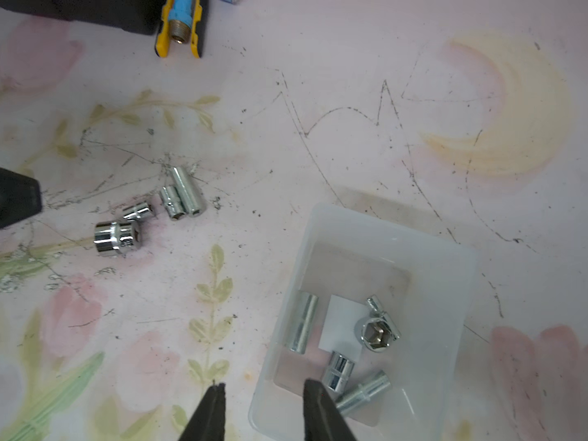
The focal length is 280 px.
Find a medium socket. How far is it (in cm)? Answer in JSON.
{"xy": [190, 197], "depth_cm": 26.9}
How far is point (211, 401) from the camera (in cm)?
8.3
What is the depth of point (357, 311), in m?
0.25
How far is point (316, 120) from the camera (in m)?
0.29
